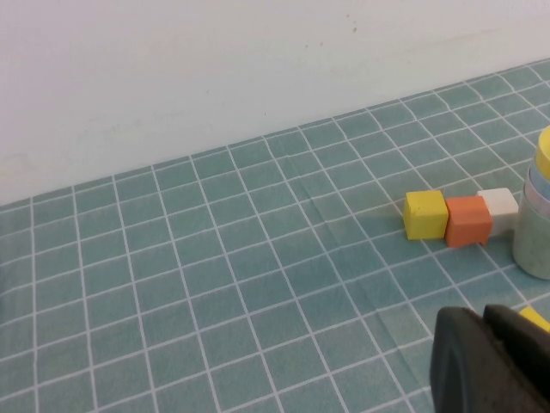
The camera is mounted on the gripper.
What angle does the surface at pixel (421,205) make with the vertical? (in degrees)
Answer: 88 deg
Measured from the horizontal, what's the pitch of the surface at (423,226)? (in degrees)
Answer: 89 deg
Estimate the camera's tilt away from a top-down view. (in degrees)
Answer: 46 deg
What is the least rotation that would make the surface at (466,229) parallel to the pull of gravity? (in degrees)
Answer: 1 deg
